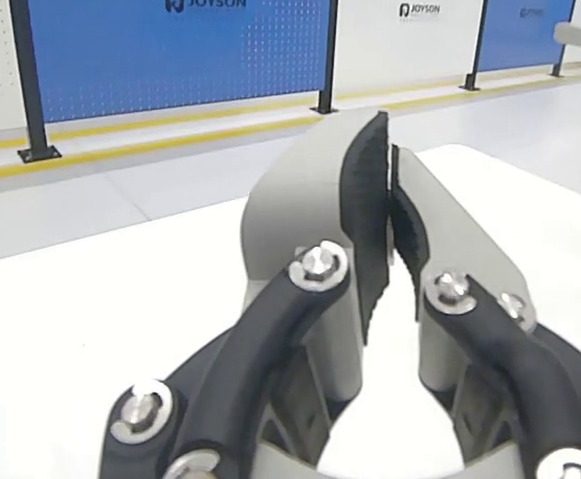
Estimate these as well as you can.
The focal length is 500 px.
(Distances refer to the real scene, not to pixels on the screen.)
Euclidean pixel 110,206–pixel 452,74: 256 cm
depth order pixel 139,206 vs pixel 291,37 - farther: pixel 291,37
closest to lens, pixel 151,44 or pixel 452,74: pixel 151,44
pixel 539,118 camera distance: 296 cm
farther target (pixel 240,158, pixel 110,206): pixel 240,158
point-to-point distance pixel 139,206–pixel 151,44: 80 cm
